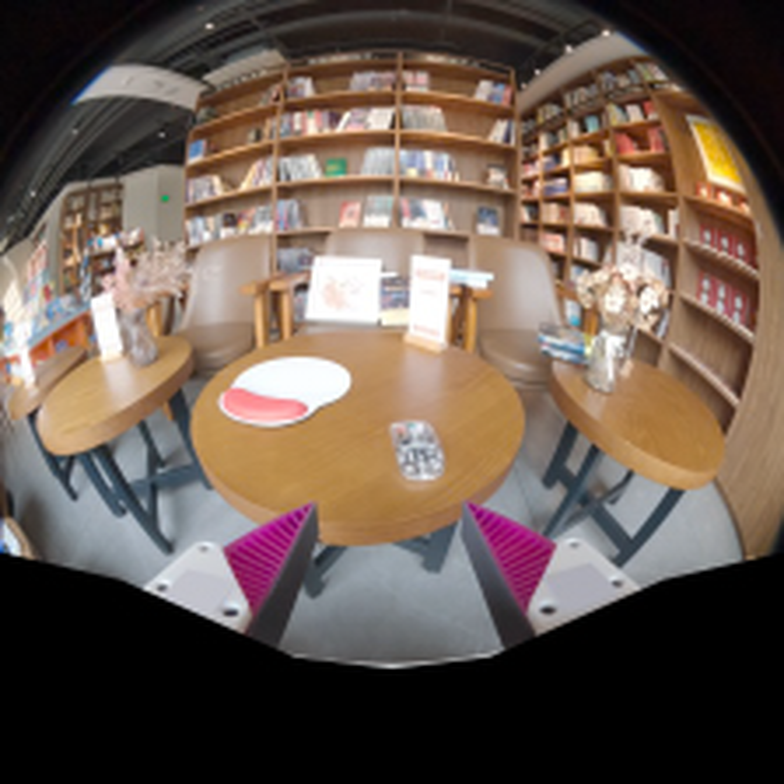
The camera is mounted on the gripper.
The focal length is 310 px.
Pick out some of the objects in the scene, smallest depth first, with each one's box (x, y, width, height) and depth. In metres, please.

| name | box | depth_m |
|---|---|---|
| clear glass ashtray | [388, 420, 56, 60] | 0.390 |
| white and red mouse pad | [217, 357, 133, 70] | 0.535 |
| glass vase | [584, 322, 46, 70] | 0.548 |
| white sign stand | [402, 256, 50, 94] | 0.678 |
| book | [378, 273, 32, 53] | 1.219 |
| framed picture | [304, 256, 78, 66] | 1.224 |
| brown leather chair | [294, 228, 130, 104] | 1.265 |
| brown leather chair | [469, 234, 95, 154] | 1.268 |
| brown leather chair | [175, 234, 95, 140] | 1.277 |
| book | [322, 158, 24, 20] | 1.845 |
| book | [364, 196, 28, 32] | 1.881 |
| book | [476, 206, 24, 28] | 1.982 |
| book | [340, 200, 20, 28] | 2.100 |

